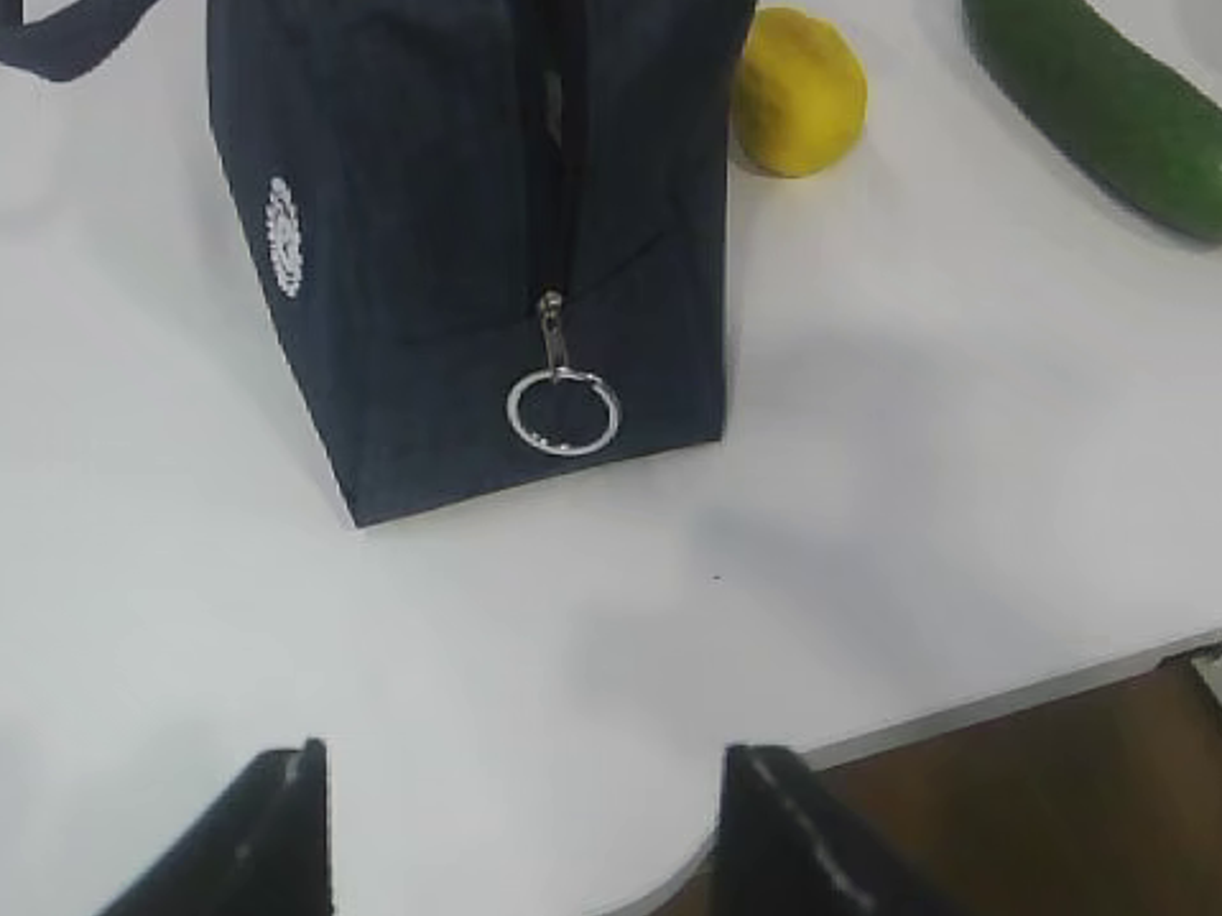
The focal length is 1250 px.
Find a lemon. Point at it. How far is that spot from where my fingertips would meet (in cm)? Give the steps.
Where the fingertips would meet: pixel (533, 853), depth: about 12.0 cm
Lemon: pixel (804, 93), depth: about 41.6 cm
Forward = object depth - fingertip depth = 41.6 - 12.0 = 29.6 cm
Right of the fingertips: about 9.5 cm
Down from the fingertips: about -17.2 cm
Straight-line distance = sqrt(forward^2 + right^2 + down^2) = sqrt(29.6^2 + 9.5^2 + (-17.2)^2) = 35.5 cm
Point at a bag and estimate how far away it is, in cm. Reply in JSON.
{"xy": [465, 202], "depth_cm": 28.2}
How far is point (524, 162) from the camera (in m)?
0.276
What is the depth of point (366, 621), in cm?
33.2
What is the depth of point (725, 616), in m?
0.335
